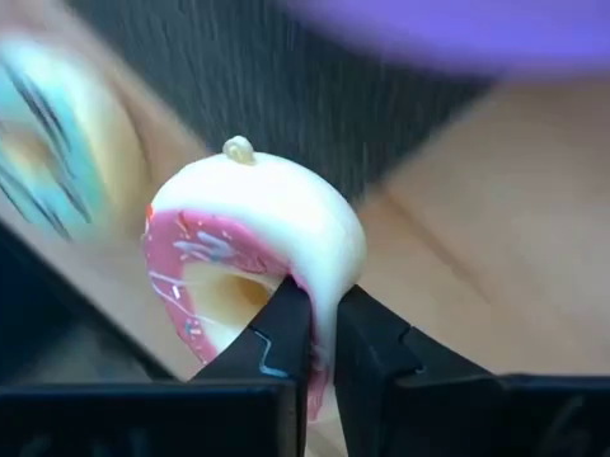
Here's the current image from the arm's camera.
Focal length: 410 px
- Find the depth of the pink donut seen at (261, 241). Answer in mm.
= 94
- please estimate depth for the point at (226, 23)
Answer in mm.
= 155
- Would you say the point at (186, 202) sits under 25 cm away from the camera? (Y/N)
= Y.
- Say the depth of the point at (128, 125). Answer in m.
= 0.192
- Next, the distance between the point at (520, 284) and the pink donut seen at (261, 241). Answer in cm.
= 10.9
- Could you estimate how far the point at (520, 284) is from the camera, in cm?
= 15.5
